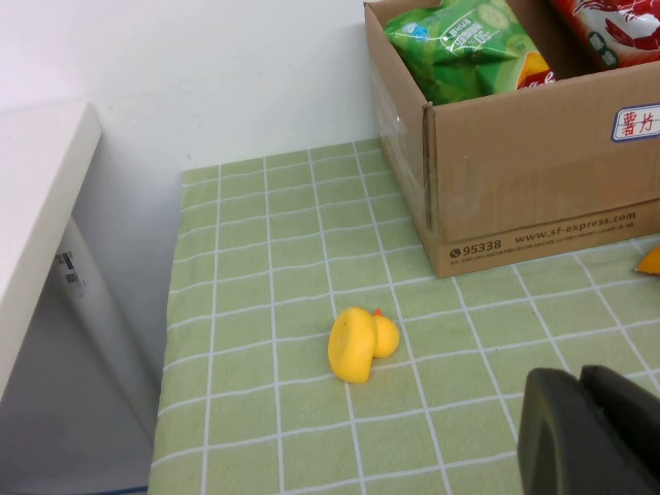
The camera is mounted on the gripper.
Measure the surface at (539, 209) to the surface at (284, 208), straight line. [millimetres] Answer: about 245 mm
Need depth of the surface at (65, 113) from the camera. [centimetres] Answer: about 63.9 cm
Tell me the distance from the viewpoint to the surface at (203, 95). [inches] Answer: about 24.9 in
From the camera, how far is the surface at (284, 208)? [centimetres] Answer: about 60.4 cm
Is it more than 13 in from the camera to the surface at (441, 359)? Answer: yes
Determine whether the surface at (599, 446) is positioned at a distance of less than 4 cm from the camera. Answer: no
